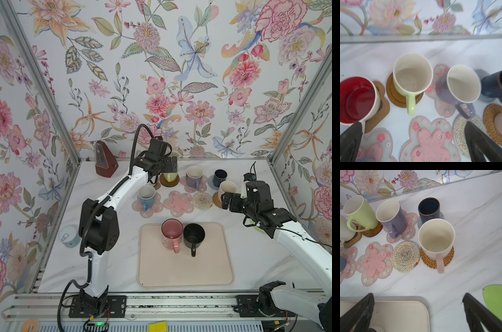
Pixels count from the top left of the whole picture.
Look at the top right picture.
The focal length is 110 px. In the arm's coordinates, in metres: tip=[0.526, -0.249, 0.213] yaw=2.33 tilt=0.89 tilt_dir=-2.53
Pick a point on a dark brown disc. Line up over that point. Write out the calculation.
Dark brown disc: at (394, 96)
Going straight down, the gripper lands at: (399, 121)
Error right in the image ≈ -0.015 m
Error up in the image ≈ 0.058 m
Image right, in the arm's axes = (cos(yaw), sin(yaw)) = (cos(2.33), sin(2.33)) = (-0.688, 0.725)
Image up, in the arm's axes = (-sin(yaw), cos(yaw)) = (-0.725, -0.688)
Move = error right × image right + error up × image up = -0.015 × (-0.688, 0.725) + 0.058 × (-0.725, -0.688) = (-0.032, -0.051) m
New position = tip + move = (0.526, -0.249) + (-0.032, -0.051) = (0.494, -0.300) m
Length of the move = √((-0.032)² + (-0.051)²) = 0.060 m
Lined up before moving (within 0.02 m)? 0.060 ≥ 0.02, so no
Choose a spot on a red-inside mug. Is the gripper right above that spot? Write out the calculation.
Red-inside mug: at (353, 100)
Going straight down, the gripper lands at: (399, 121)
Error right in the image ≈ -0.116 m
Error up in the image ≈ 0.048 m
Image right, in the arm's axes = (cos(yaw), sin(yaw)) = (cos(2.33), sin(2.33)) = (-0.688, 0.725)
Image up, in the arm's axes = (-sin(yaw), cos(yaw)) = (-0.725, -0.688)
Move = error right × image right + error up × image up = -0.116 × (-0.688, 0.725) + 0.048 × (-0.725, -0.688) = (0.045, -0.117) m
New position = tip + move = (0.526, -0.249) + (0.045, -0.117) = (0.571, -0.366) m
Length of the move = √(0.045² + (-0.117)²) = 0.125 m
Lined up (within 0.02 m)? 0.125 ≥ 0.02, so no
